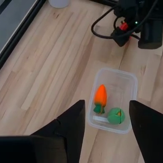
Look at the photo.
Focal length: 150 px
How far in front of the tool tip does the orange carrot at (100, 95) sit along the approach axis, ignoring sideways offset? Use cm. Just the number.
31.0
